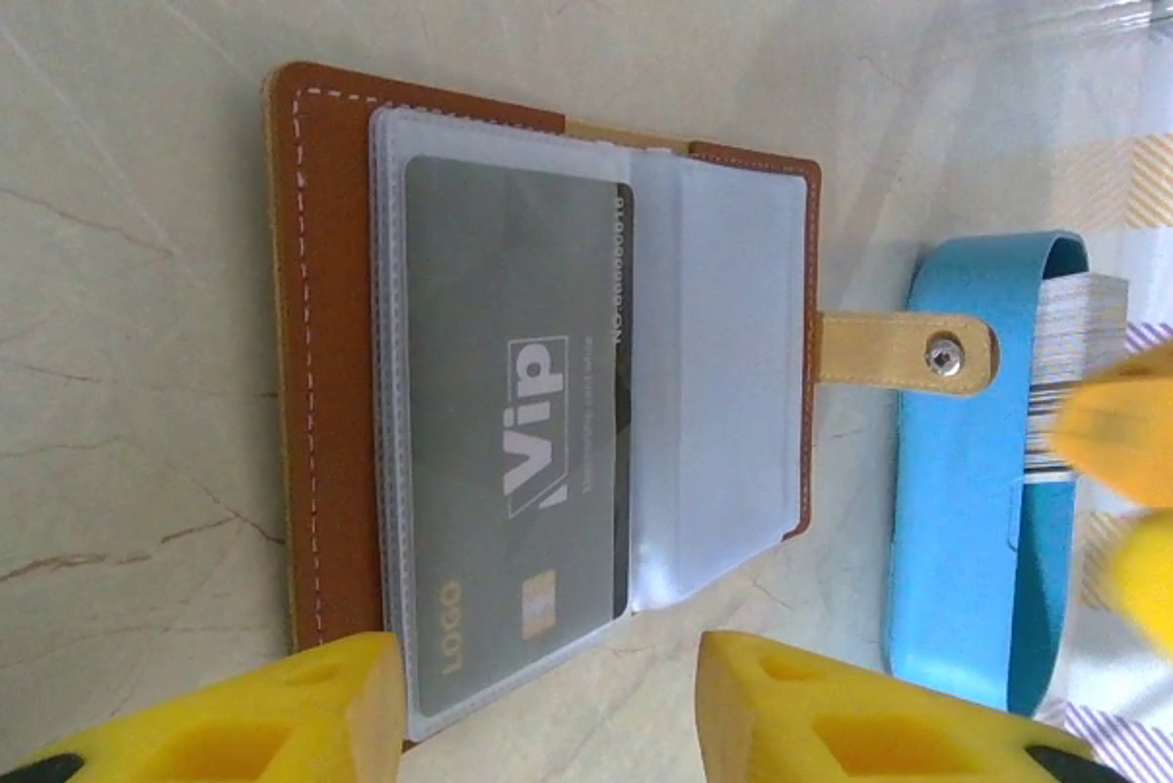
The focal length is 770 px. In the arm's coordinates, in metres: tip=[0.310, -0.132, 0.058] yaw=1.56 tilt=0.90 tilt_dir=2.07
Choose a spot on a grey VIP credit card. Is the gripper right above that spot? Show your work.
Grey VIP credit card: at (517, 251)
Spot straight below the gripper: (397, 615)
Error right in the image ≈ 0.022 m
Error up in the image ≈ 0.055 m
Image right, in the arm's axes = (cos(yaw), sin(yaw)) = (cos(1.56), sin(1.56)) = (0.011, 1.000)
Image up, in the arm's axes = (-sin(yaw), cos(yaw)) = (-1.000, 0.011)
Move = error right × image right + error up × image up = 0.022 × (0.011, 1.000) + 0.055 × (-1.000, 0.011) = (-0.055, 0.023) m
Target = tip + move = (0.310, -0.132) + (-0.055, 0.023) = (0.255, -0.109) m
Length of the move = √((-0.055)² + 0.023²) = 0.060 m
Lined up (within 0.02 m)? 0.060 ≥ 0.02, so no
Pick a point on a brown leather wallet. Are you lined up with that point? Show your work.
Brown leather wallet: at (317, 105)
Spot straight below the gripper: (397, 615)
Error right in the image ≈ -0.013 m
Error up in the image ≈ 0.072 m
Image right, in the arm's axes = (cos(yaw), sin(yaw)) = (cos(1.56), sin(1.56)) = (0.011, 1.000)
Image up, in the arm's axes = (-sin(yaw), cos(yaw)) = (-1.000, 0.011)
Move = error right × image right + error up × image up = -0.013 × (0.011, 1.000) + 0.072 × (-1.000, 0.011) = (-0.072, -0.012) m
Target = tip + move = (0.310, -0.132) + (-0.072, -0.012) = (0.238, -0.144) m
Length of the move = √((-0.072)² + (-0.012)²) = 0.073 m
Lined up (within 0.02 m)? 0.073 ≥ 0.02, so no
